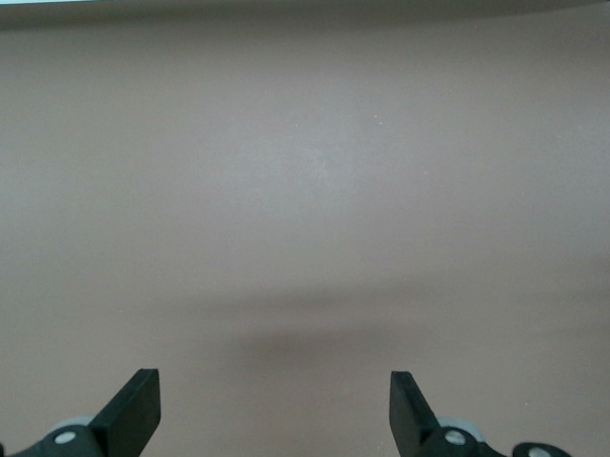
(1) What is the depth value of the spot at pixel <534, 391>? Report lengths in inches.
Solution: About 22.4 in
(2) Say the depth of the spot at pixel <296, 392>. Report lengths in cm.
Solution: About 57.1 cm
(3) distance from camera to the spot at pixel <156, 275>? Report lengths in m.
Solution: About 0.564 m
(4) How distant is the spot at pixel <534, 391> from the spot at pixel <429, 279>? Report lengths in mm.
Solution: About 227 mm
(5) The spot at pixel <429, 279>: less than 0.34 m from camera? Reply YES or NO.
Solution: NO
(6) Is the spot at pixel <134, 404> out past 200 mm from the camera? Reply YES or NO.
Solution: NO
